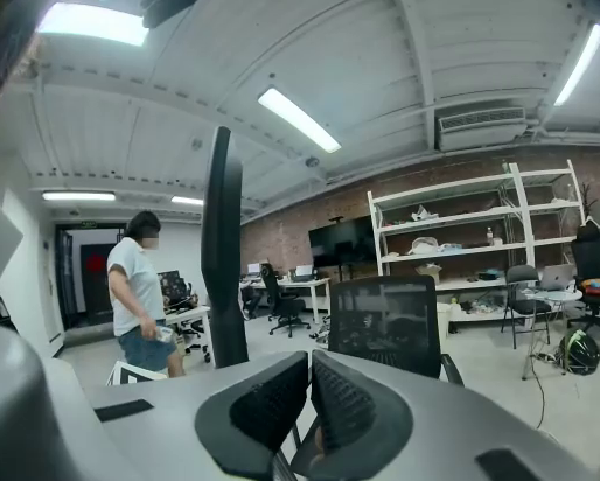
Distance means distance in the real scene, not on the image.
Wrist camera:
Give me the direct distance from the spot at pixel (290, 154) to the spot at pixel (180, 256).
13.4 ft
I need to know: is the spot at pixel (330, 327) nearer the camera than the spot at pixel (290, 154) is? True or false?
true
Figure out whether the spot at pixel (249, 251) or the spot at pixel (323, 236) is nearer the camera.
the spot at pixel (323, 236)
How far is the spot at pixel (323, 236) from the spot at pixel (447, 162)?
8.3 ft
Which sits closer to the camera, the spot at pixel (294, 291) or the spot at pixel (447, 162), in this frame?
the spot at pixel (447, 162)
